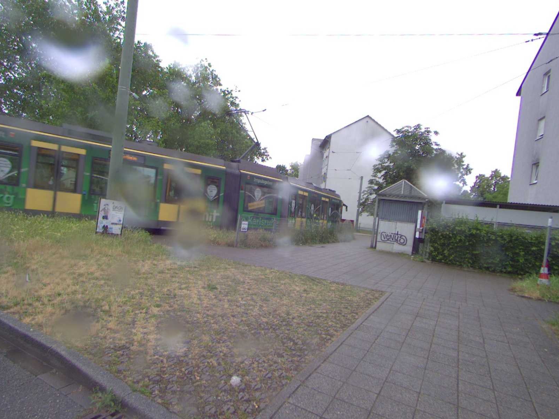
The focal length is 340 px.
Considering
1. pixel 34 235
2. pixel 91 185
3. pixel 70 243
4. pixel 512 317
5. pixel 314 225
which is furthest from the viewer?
pixel 314 225

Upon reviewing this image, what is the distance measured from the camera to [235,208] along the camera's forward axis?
15.0 m

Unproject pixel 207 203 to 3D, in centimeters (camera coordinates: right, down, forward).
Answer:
(-295, -23, 1394)

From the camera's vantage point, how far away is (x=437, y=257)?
1265cm

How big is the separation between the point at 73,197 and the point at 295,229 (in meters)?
8.94

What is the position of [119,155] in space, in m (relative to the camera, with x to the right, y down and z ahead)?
(-4.25, -1.39, 8.98)

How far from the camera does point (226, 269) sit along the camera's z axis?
7.64 meters

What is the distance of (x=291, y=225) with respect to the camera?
1530 cm

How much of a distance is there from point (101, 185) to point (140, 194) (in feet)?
4.44

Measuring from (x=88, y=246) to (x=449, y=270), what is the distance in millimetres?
10698

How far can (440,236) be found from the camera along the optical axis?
12.6 m

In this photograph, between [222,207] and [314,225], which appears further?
[314,225]

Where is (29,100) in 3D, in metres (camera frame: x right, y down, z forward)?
(-20.42, -8.56, 27.42)

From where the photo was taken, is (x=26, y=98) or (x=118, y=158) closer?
(x=118, y=158)

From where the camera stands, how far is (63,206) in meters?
11.1

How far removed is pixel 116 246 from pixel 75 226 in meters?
2.51

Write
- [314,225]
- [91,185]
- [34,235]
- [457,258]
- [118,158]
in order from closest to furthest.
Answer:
[34,235] → [118,158] → [91,185] → [457,258] → [314,225]

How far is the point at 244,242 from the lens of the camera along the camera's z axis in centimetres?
1229

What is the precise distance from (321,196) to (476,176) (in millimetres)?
65214

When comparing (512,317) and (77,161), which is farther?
(77,161)

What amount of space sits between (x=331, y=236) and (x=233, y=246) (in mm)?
9078

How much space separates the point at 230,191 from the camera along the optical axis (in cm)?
1482

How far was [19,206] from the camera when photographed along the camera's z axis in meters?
10.4
